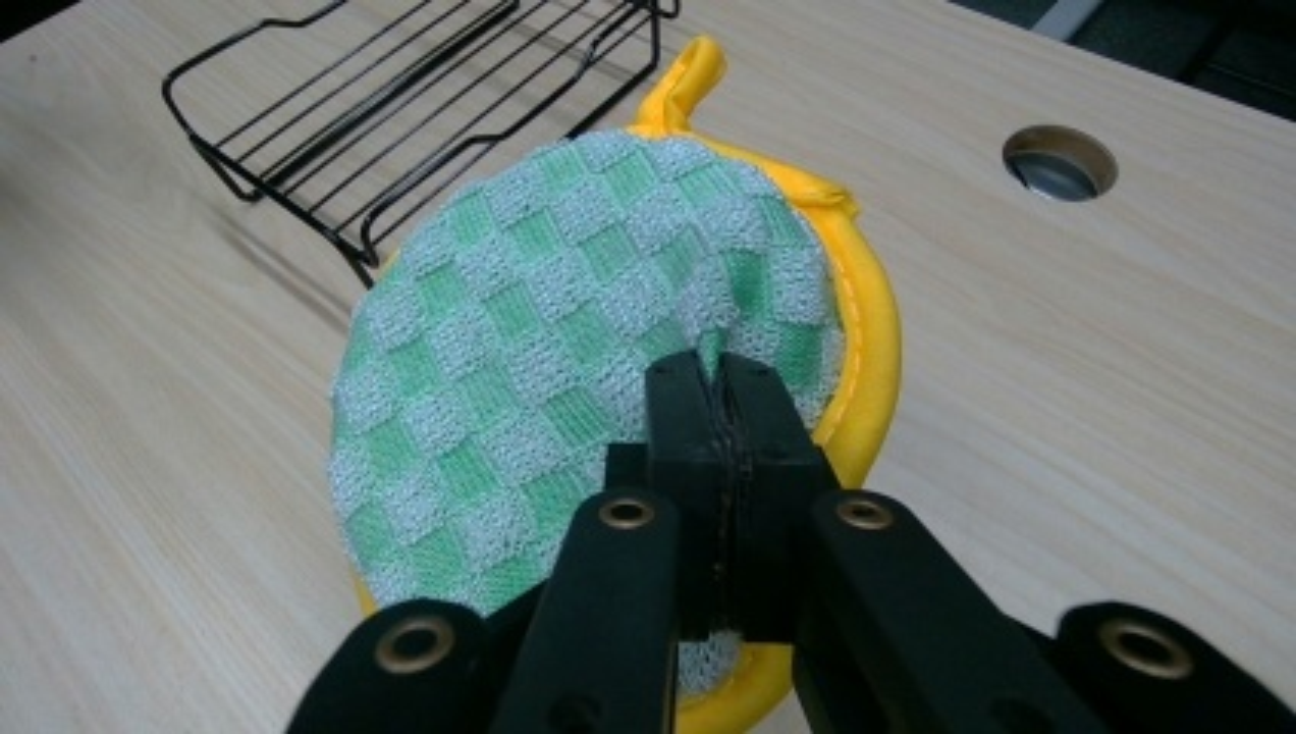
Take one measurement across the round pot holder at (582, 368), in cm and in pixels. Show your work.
Physical size ≈ 12.0 cm
Opposite edges: (333, 416), (856, 235)
Size in pixels = sqrt((856 - 333)^2 + (416 - 235)^2) = 553 px
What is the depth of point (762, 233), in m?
0.12
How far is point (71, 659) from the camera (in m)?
0.23
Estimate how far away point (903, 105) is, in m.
0.33
